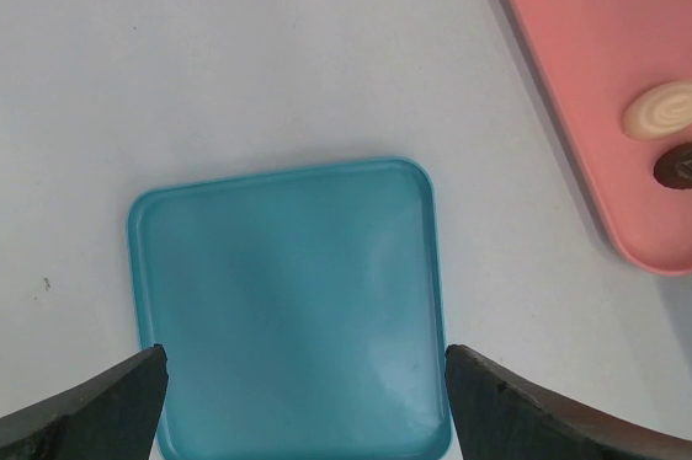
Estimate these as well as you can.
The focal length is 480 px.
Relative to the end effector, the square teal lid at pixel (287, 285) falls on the left.
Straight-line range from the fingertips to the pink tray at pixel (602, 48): nine inches.
